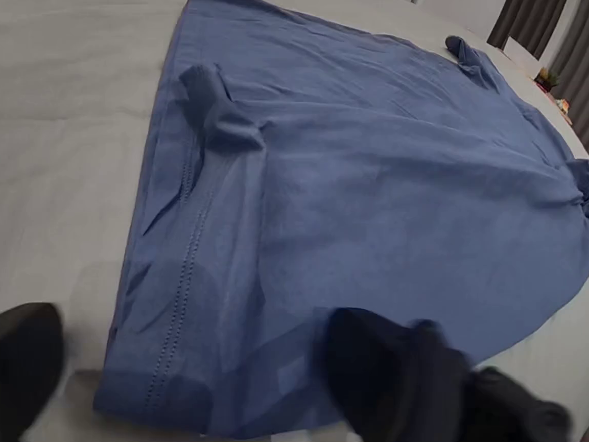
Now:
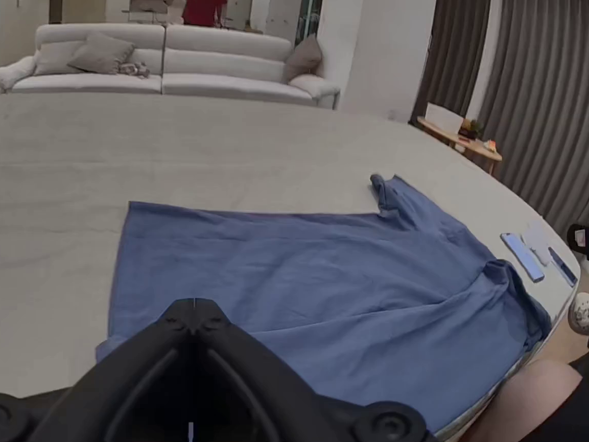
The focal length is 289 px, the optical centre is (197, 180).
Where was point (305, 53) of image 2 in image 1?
out of view
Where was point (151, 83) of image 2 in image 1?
out of view
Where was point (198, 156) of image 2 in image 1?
[302, 11]
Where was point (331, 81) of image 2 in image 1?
out of view
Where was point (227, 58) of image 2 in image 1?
out of view
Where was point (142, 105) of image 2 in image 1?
out of view
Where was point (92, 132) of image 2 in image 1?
out of view
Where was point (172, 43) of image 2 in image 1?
out of view
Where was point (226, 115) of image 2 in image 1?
out of view
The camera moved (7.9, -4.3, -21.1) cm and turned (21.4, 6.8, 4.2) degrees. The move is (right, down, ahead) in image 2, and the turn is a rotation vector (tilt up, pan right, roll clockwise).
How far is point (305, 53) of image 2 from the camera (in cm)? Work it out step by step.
In image 1: out of view, so can't triangulate
Depth ~ 220.6 cm
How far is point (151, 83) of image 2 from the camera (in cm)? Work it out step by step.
In image 1: out of view, so can't triangulate
Depth ~ 194.9 cm
